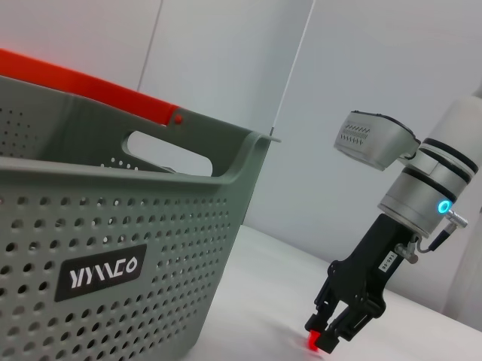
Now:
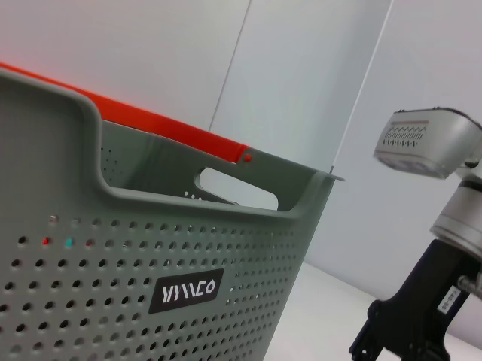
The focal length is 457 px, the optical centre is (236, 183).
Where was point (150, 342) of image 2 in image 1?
[60, 333]
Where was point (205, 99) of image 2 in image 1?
[131, 55]
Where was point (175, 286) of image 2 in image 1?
[86, 269]
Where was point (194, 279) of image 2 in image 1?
[110, 258]
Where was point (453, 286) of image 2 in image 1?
[391, 251]
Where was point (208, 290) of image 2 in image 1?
[129, 269]
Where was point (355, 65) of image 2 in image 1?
[293, 20]
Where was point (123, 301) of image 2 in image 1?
[19, 291]
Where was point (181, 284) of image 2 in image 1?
[94, 266]
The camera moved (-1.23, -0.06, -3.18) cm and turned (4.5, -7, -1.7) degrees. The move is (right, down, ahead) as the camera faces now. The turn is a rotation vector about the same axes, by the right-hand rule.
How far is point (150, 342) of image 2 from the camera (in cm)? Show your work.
Match in image 1: (60, 333)
Lens distortion: small
Corrected for the turn = (60, 333) rotated by (-4.5, 7, 1.7) degrees = (113, 363)
Parallax in x = 113 - 150 = -37 px
Pixels from centre = 113 - 236 = -123 px
Depth = (focal length * move right - pixels from centre * move ahead) / parallax = (457 * (-1.23) - (-123) * (-3.18)) / (-37) = (-562.11 - 391.14) / (-37) = -953.25 / (-37) = 25.8 cm
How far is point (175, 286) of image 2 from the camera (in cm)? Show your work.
Match in image 1: (86, 269)
Lens distortion: small
Corrected for the turn = (86, 269) rotated by (-4.5, 7, 1.7) degrees = (141, 300)
Parallax in x = 141 - 175 = -34 px
Pixels from centre = 141 - 236 = -95 px
Depth = (focal length * move right - pixels from centre * move ahead) / parallax = (457 * (-1.23) - (-95) * (-3.18)) / (-34) = (-562.11 - 302.1) / (-34) = -864.21 / (-34) = 25.4 cm
